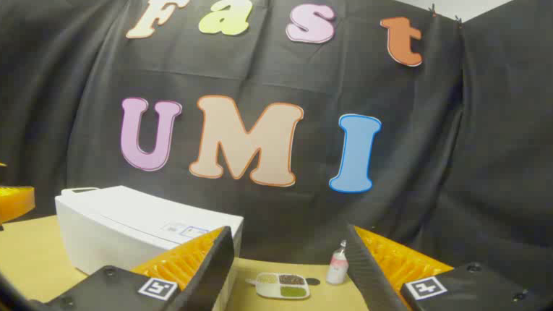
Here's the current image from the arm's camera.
From the viewpoint of this photo, pixel (399,50) is 73 cm away.
From the viewpoint of this photo, pixel (282,72) is 77 cm away.
From the viewpoint of this photo, the microwave oven at (139,228) is 40 cm away.
From the viewpoint of this photo, the bottle at (339,264) is 65 cm away.
From the viewpoint of this photo, pixel (127,181) is 79 cm away.
From the viewpoint of this photo, pixel (427,144) is 72 cm away.
The small white food tray at (283,285) and the bottle at (339,264) sit about 20 cm from each other.
Going straight from pixel (127,181) to the microwave oven at (139,228) covers 51 cm.
